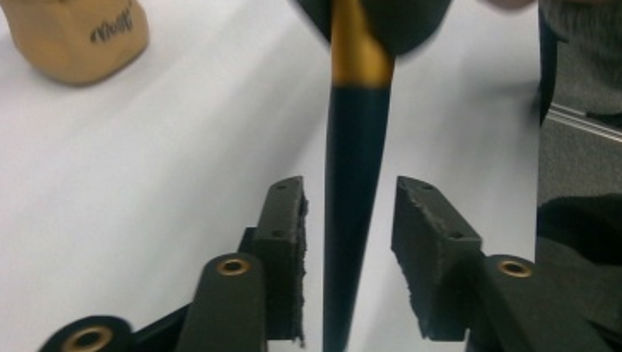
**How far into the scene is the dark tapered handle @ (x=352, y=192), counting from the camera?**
107 millimetres.

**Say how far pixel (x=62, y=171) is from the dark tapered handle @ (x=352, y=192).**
195 millimetres.

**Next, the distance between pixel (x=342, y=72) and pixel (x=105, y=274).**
160 millimetres.

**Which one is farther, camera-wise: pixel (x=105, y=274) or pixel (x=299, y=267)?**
Pixel (x=105, y=274).

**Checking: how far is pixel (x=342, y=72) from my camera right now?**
99 millimetres.

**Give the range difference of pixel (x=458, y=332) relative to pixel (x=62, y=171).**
-137 millimetres.

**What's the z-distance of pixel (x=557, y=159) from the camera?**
1173 millimetres.

